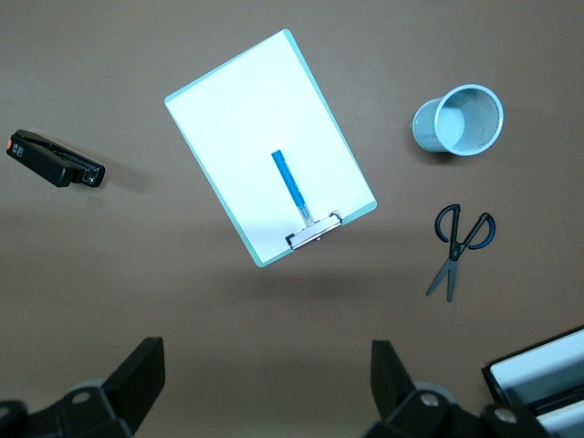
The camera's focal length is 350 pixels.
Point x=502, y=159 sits 555 mm from the camera.
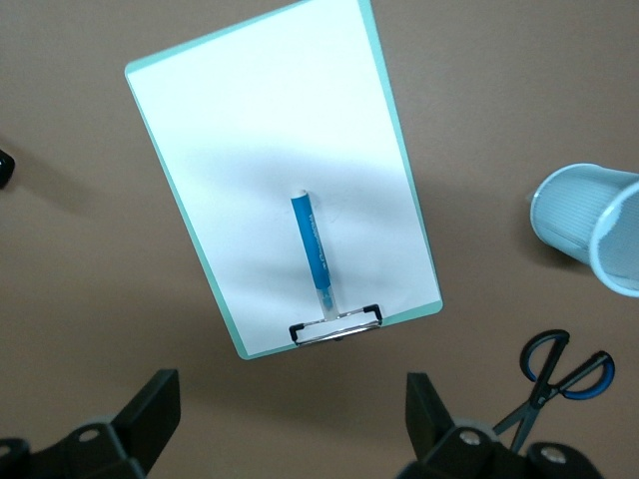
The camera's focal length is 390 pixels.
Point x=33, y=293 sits 409 mm from the camera.
